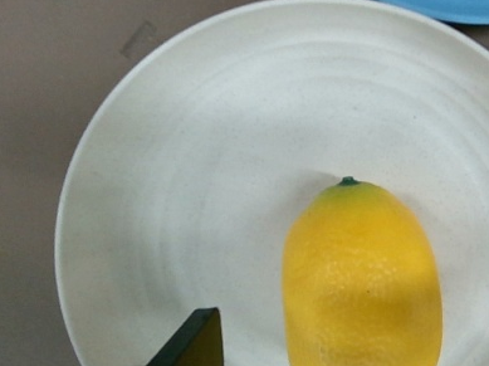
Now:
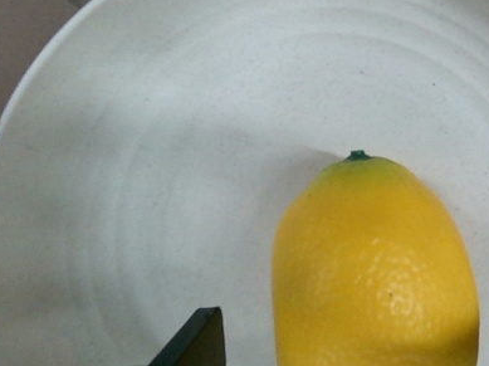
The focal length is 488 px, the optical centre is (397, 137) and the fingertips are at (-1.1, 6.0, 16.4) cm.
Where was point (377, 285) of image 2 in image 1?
[358, 284]
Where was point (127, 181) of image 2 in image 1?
[169, 197]
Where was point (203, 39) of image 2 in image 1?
[226, 84]
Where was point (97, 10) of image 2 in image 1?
[145, 69]
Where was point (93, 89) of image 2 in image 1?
[142, 126]
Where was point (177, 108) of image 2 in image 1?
[207, 139]
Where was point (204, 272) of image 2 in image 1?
[230, 269]
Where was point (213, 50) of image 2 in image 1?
[234, 92]
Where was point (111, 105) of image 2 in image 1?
[155, 138]
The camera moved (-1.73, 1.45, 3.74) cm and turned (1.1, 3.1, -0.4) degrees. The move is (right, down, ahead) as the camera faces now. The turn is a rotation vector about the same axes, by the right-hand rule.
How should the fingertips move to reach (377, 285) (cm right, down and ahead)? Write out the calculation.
In image 1: (358, 284)
Lens distortion: small
With the camera's turn undone = (358, 284) rotated by (-1.1, -3.1, 0.4) degrees = (330, 295)
Parallax in x = 330 - 377 = -47 px
Pixels from centre = 330 - 397 = -67 px
Depth = (focal length * move right - pixels from centre * move ahead) / parallax = (488 * (-1.73) - (-67) * 3.74) / (-47) = (-844.24 - (-250.58)) / (-47) = -593.66 / (-47) = 12.6 cm
Right of the camera = (x - centre x) * depth / focal length = (377 - 397) * 12.6 / 488 = -0.5 cm
Down from the camera = (y - centre y) * depth / focal length = (285 - 137) * 12.6 / 488 = 3.8 cm
From the fingertips = (right, down, depth) - fingertips = (-0.5, 3.8, 12.6) - (-1.1, 6.0, 16.4) = (0.6, -2.2, -3.8) cm
Between the fingers? no
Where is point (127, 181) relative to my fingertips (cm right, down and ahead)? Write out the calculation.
In image 1: (169, 197)
Lens distortion: small
With the camera's turn undone = (169, 197) rotated by (-1.1, -3.1, 0.4) degrees = (135, 207)
Parallax in y = 207 - 181 = 26 px
Pixels from centre = 207 - 137 = 70 px
Depth = (focal length * move down - pixels from centre * move ahead) / parallax = (488 * 1.45 - 70 * 3.74) / 26 = (707.6 - 261.8) / 26 = 445.8 / 26 = 17.1 cm
Right of the camera = (x - centre x) * depth / focal length = (127 - 397) * 17.1 / 488 = -9.5 cm
Down from the camera = (y - centre y) * depth / focal length = (181 - 137) * 17.1 / 488 = 1.5 cm
From the fingertips = (right, down, depth) - fingertips = (-9.5, 1.5, 17.1) - (-1.1, 6.0, 16.4) = (-8.4, -4.5, 0.7) cm
Between the fingers? no
